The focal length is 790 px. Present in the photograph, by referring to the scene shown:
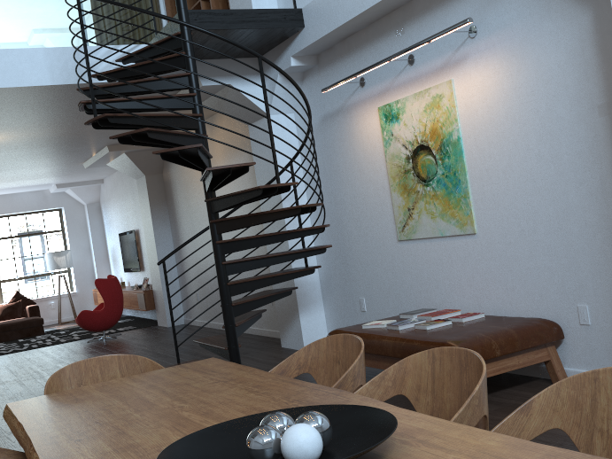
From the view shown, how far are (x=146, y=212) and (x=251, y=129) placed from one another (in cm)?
497

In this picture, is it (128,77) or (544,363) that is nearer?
(544,363)

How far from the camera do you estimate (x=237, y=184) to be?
1023 centimetres

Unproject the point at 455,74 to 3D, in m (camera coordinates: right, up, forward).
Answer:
(1.14, 1.18, 5.97)

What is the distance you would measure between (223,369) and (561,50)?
307 centimetres

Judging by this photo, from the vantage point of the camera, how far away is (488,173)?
580 centimetres

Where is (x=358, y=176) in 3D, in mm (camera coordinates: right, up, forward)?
(498, 503, 7475)

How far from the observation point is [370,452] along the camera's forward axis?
1.92 m

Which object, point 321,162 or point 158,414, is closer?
point 158,414

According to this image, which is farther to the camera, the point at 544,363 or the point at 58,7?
the point at 58,7

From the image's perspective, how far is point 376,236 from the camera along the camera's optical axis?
7322 millimetres

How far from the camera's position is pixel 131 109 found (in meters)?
6.72

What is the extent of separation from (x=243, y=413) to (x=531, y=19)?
3717 millimetres

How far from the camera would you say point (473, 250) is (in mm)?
6080

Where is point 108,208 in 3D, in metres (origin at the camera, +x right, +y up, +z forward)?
(-4.30, 0.46, 17.12)

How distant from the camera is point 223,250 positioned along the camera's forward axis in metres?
6.86

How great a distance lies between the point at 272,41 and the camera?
773 cm

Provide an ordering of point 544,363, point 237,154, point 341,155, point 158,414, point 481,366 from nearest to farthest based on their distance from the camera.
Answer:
point 481,366, point 158,414, point 544,363, point 341,155, point 237,154

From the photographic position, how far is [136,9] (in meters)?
5.93

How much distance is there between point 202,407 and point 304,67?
5.67m

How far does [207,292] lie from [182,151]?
6.10m

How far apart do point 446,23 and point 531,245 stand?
5.98ft

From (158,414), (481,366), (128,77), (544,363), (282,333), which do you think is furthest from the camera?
(282,333)
